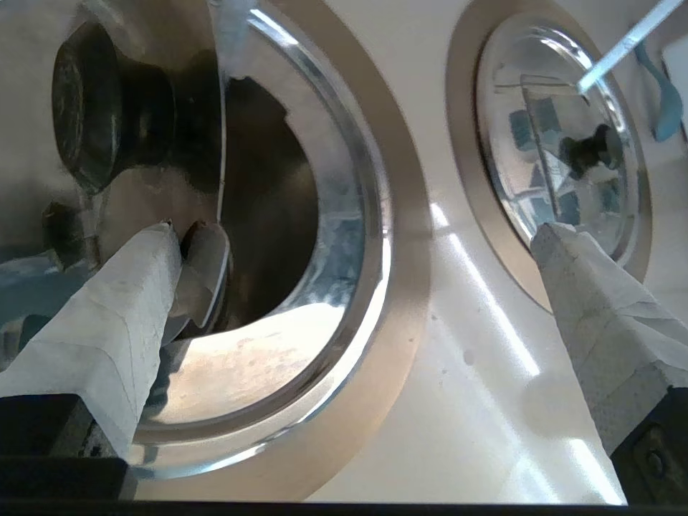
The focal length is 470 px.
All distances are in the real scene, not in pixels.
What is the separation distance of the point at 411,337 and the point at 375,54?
7.35 inches

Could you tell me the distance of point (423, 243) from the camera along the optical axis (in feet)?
0.996

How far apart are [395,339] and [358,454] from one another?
2.67 inches

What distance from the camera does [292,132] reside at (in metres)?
0.260

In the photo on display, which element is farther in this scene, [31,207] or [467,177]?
[467,177]

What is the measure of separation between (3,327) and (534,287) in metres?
0.339

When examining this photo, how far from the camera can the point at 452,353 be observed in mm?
306

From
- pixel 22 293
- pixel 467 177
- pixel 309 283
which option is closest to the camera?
pixel 22 293

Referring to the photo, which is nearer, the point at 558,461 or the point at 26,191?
the point at 26,191

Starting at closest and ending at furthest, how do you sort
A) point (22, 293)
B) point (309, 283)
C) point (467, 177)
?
point (22, 293) < point (309, 283) < point (467, 177)

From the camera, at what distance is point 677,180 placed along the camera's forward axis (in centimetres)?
59.7

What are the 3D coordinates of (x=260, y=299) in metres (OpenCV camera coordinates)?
(-0.043, 0.021, 0.233)

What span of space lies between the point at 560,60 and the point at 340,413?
40.7 centimetres

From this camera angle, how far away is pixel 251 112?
0.249m

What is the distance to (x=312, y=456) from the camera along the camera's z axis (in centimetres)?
23.0

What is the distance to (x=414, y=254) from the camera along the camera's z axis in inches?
11.68

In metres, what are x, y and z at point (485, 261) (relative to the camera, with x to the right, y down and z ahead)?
(0.102, 0.003, 0.342)

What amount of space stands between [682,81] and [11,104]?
0.733 m

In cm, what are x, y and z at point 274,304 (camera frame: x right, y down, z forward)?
(-3.6, 2.4, 23.7)

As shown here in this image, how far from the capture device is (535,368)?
354 millimetres

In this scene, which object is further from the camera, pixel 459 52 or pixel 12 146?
pixel 459 52

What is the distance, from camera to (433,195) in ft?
1.056

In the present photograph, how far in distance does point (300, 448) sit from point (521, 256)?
0.229m
